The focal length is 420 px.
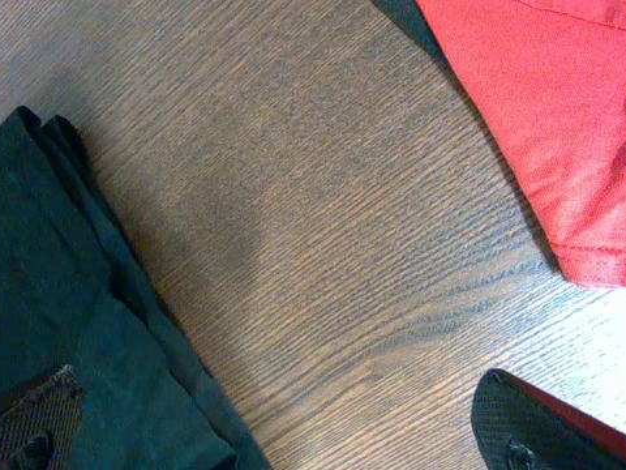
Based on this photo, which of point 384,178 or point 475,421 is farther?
point 384,178

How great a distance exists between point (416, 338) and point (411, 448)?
53 millimetres

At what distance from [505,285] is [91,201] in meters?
0.221

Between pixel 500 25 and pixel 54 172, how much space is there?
9.65 inches

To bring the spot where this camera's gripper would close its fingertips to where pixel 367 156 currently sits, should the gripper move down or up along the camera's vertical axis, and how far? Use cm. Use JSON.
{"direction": "up", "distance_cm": 7.4}

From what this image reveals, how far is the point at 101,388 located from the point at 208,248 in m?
0.105

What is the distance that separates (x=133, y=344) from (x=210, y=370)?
48mm

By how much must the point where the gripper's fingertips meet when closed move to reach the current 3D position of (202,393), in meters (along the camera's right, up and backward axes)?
(-0.051, -0.051, -0.130)

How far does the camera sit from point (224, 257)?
8.86 inches

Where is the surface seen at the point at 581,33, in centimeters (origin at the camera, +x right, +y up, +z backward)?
(11.3, 8.6, -18.8)

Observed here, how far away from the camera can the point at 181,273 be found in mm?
229

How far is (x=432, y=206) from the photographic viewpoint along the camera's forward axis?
207 mm

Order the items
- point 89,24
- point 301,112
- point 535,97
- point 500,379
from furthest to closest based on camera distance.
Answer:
point 89,24, point 301,112, point 535,97, point 500,379

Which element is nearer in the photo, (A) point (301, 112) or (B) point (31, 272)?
(A) point (301, 112)

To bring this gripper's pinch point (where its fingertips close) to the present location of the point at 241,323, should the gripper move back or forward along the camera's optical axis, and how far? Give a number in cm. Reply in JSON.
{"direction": "forward", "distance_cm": 12.8}

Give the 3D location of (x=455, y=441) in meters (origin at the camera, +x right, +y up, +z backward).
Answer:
(0.066, -0.097, -0.204)

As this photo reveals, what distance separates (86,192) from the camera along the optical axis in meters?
0.232

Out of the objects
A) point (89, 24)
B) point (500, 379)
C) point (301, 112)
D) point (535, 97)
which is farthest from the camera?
point (89, 24)

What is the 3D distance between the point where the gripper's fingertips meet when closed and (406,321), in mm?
126

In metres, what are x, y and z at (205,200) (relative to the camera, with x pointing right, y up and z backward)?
(-0.059, 0.019, -0.227)

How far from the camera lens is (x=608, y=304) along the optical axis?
0.194 metres

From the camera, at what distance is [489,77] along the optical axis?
19.6cm

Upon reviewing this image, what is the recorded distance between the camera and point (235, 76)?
0.740ft

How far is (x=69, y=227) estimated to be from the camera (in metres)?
0.236

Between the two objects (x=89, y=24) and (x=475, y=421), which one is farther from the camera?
(x=89, y=24)

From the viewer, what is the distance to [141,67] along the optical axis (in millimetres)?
235

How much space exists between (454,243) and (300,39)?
0.129 metres
